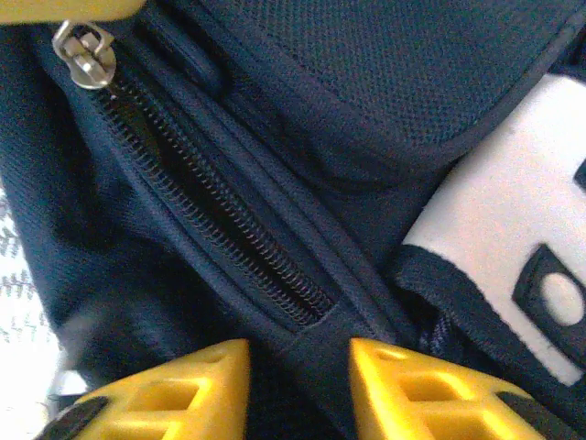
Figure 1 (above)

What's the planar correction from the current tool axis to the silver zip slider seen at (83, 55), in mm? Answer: left: 42, up: 72
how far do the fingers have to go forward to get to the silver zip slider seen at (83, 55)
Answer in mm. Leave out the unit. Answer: 7
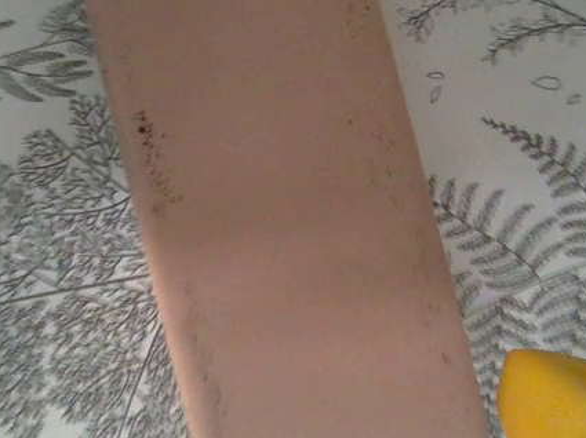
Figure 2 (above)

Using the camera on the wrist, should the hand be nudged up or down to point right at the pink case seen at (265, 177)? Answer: up
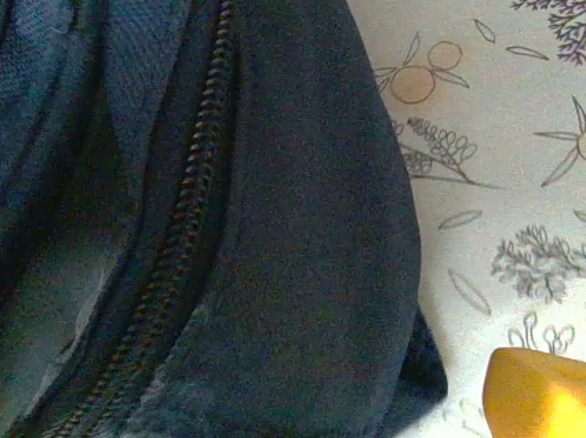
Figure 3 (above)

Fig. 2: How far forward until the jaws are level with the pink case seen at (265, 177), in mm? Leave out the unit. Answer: 42
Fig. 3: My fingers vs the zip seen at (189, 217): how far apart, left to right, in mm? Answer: left: 8
